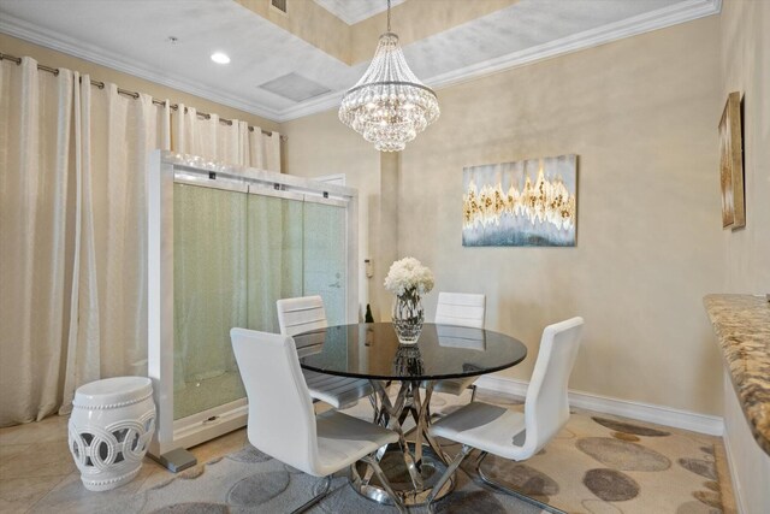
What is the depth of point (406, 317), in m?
2.348
